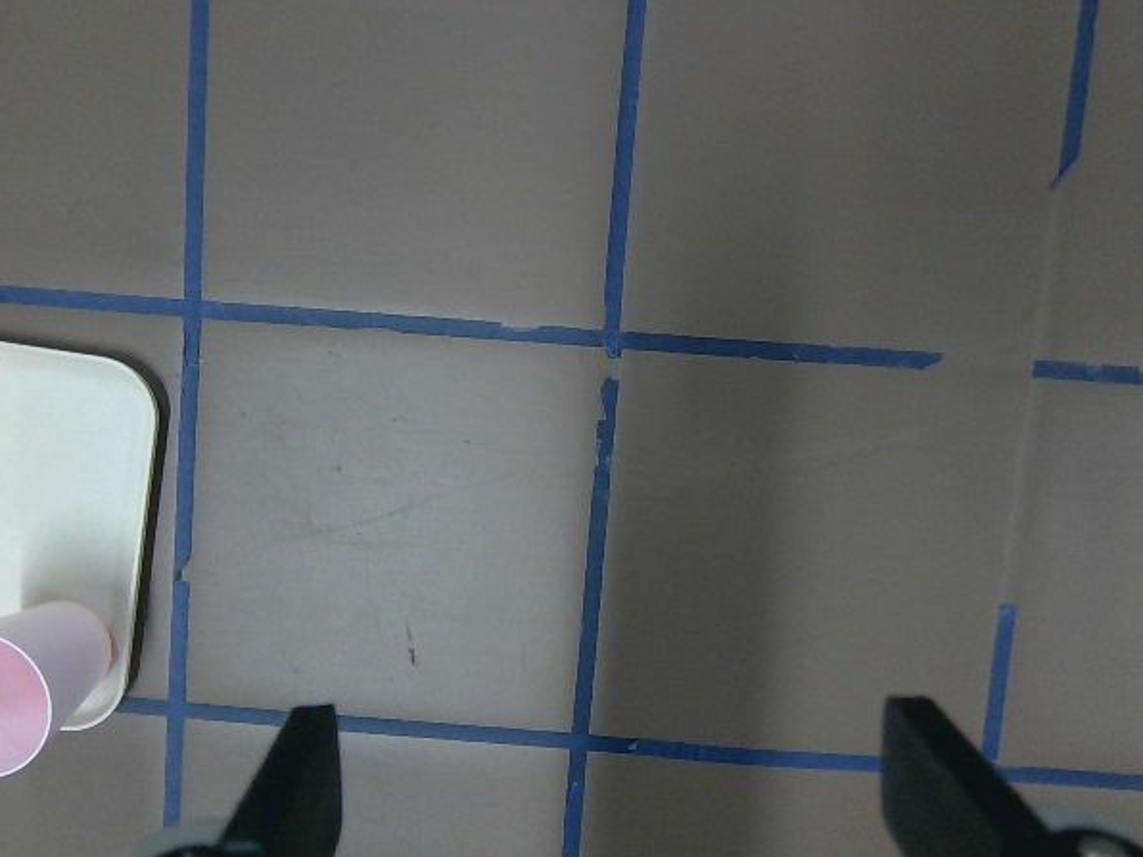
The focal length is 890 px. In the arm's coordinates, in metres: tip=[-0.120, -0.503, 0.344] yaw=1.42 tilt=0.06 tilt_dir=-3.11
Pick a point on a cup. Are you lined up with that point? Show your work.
Cup: pixel (0, 685)
Spot straight below the gripper: (570, 467)
Gap right in the picture ≈ -0.309 m
Gap up in the picture ≈ -0.107 m
Picture right, in the arm's axes = (cos(yaw), sin(yaw)) = (cos(1.42), sin(1.42)) = (0.150, 0.989)
Picture up, in the arm's axes = (-sin(yaw), cos(yaw)) = (-0.989, 0.150)
Move = gap right × picture right + gap up × picture up = -0.309 × (0.150, 0.989) + (-0.107) × (-0.989, 0.150) = (0.059, -0.322) m
Target = tip + move = (-0.120, -0.503) + (0.059, -0.322) = (-0.061, -0.825) m
Distance to move = √(0.059² + (-0.322)²) = 0.327 m
Lined up (within 0.02 m)? 0.327 ≥ 0.02, so no
